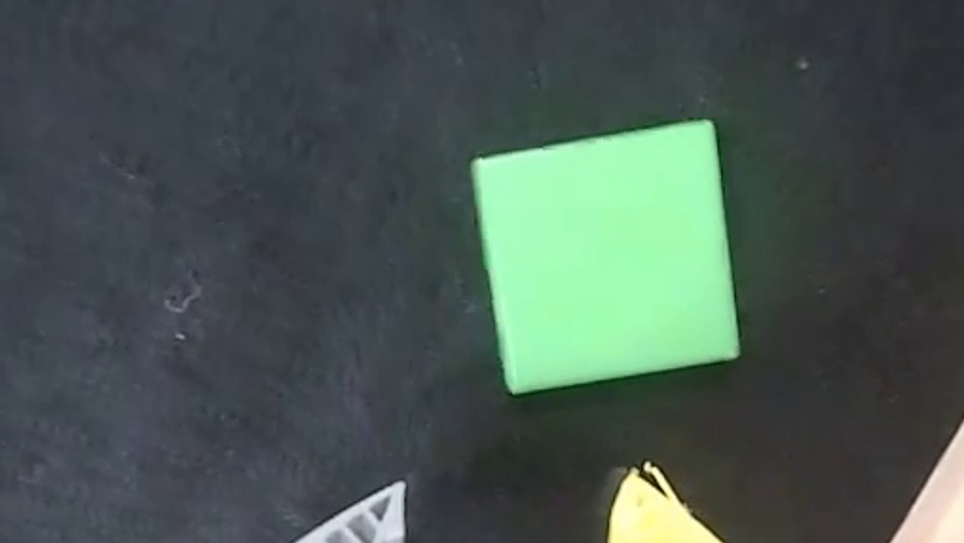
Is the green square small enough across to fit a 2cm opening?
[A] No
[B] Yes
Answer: A
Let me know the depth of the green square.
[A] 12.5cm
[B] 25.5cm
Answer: A
